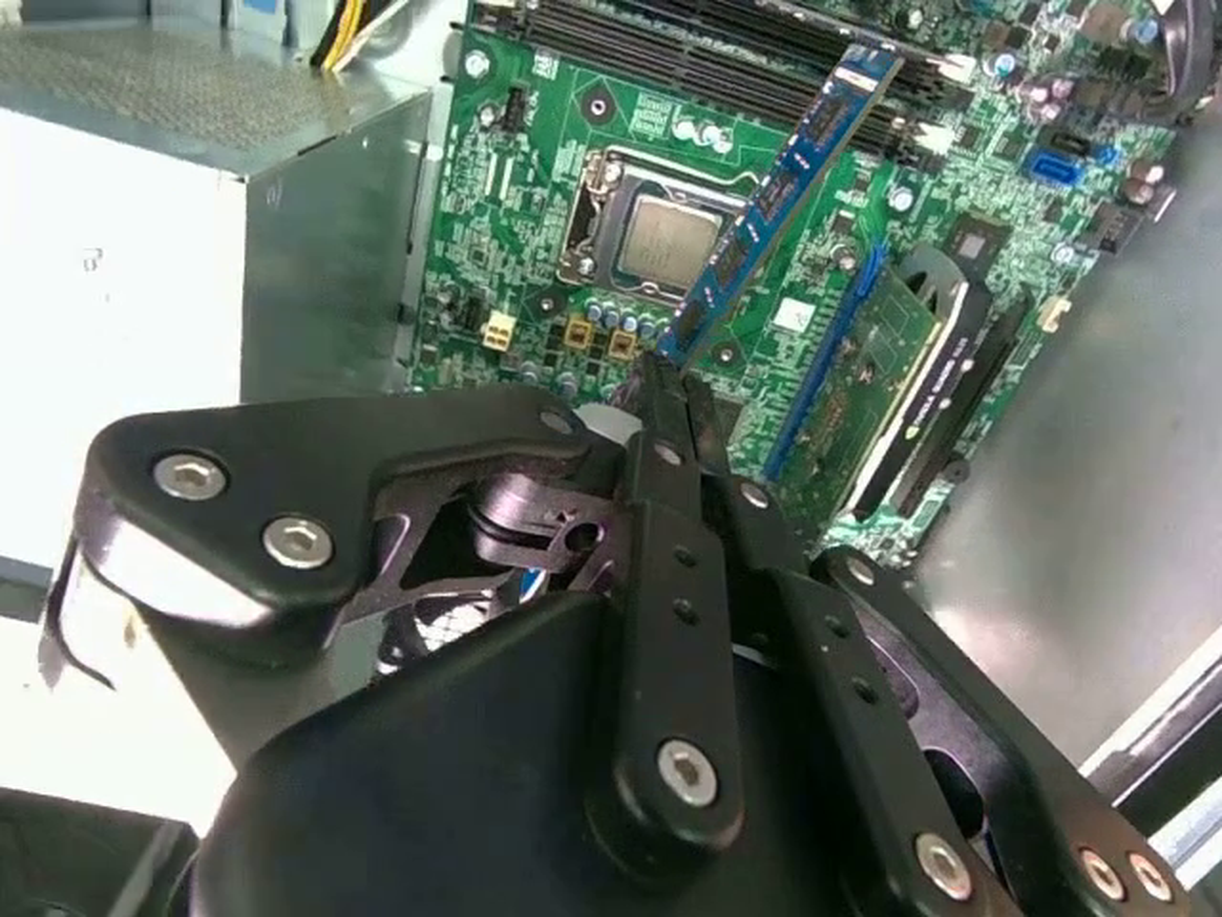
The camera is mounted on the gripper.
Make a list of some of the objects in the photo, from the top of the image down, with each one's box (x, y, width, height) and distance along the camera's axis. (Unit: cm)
green expansion card: [409, 0, 765, 565], 26.7 cm
metal power supply: [0, 19, 430, 548], 14.4 cm

